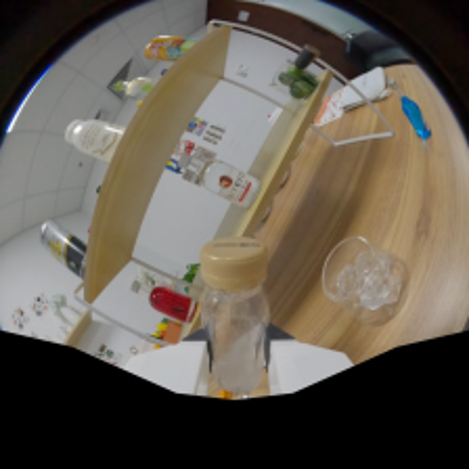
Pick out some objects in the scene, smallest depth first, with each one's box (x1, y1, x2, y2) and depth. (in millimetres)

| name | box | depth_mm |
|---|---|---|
| clear glass bowl | [322, 237, 406, 325] | 116 |
| white bottle | [180, 147, 260, 207] | 195 |
| wooden shelf | [216, 71, 333, 237] | 202 |
| wooden shelf | [84, 27, 230, 302] | 210 |
| red bottle | [149, 287, 197, 322] | 232 |
| orange box | [163, 320, 182, 343] | 653 |

